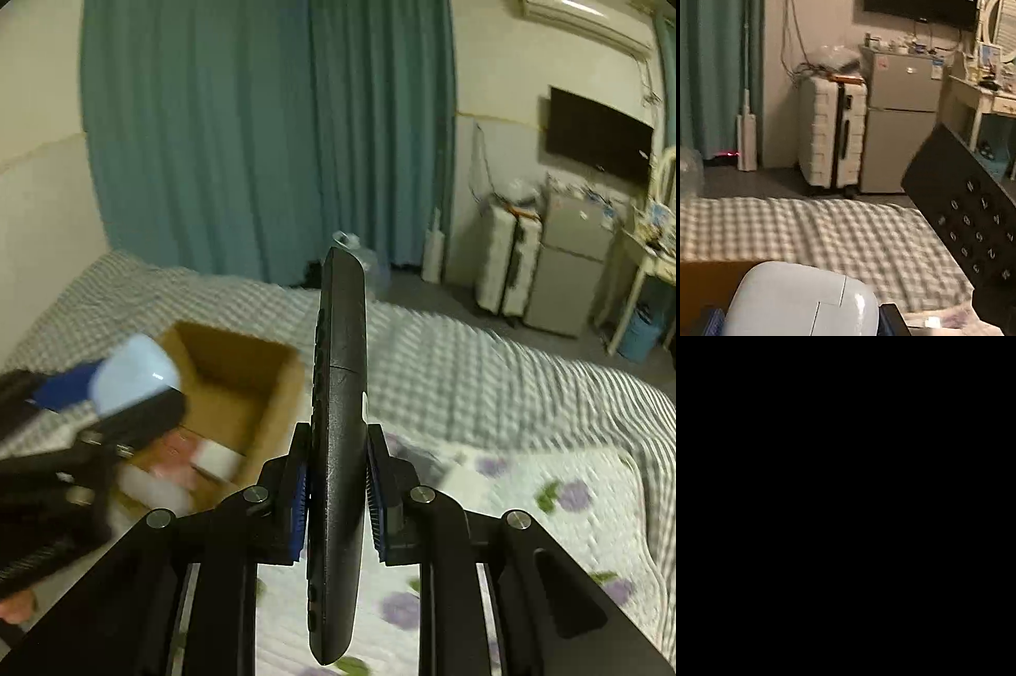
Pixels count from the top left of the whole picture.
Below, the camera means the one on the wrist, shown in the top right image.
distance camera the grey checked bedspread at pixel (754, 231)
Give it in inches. 18.3 in
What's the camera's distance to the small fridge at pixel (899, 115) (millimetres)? 1867 mm
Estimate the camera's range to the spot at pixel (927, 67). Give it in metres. 1.802 m
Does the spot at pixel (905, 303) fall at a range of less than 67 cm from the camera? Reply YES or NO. YES
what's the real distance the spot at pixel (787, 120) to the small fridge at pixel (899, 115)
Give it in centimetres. 69.0 cm
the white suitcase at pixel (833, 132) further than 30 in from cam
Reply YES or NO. YES
